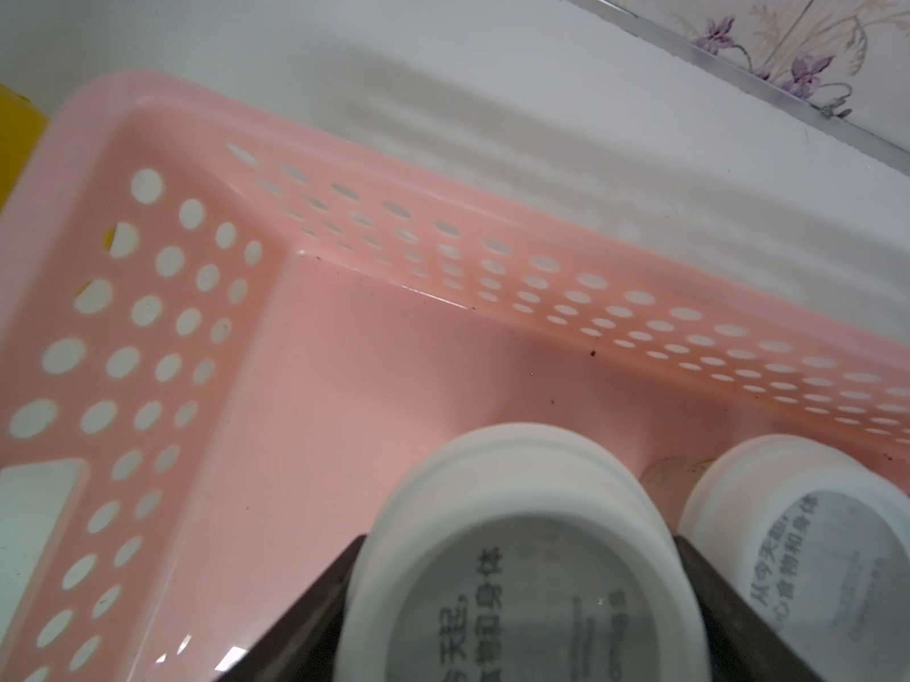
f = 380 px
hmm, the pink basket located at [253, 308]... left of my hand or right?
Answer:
Left
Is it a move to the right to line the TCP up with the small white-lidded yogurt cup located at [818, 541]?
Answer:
Yes
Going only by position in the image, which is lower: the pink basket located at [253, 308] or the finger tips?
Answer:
The finger tips
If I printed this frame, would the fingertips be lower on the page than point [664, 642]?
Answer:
No
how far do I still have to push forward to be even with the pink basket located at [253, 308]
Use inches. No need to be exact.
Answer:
3 inches
